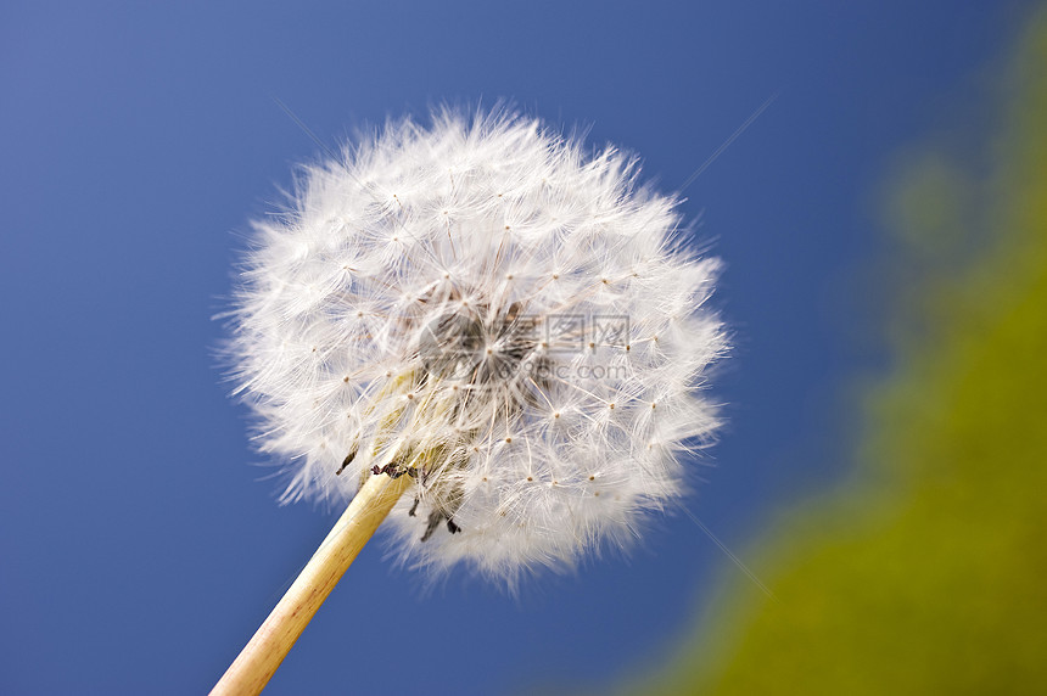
- true distance the spot at (x=531, y=263) to the white dandelion puff located at (x=481, y=341): 0.9 cm
- estimated 3D distance, the spot at (x=539, y=215) to the spot at (x=588, y=262): 0.6 cm
- depth of the spot at (x=588, y=262): 7.7 cm
- depth reading for the spot at (x=531, y=263): 7.3 cm
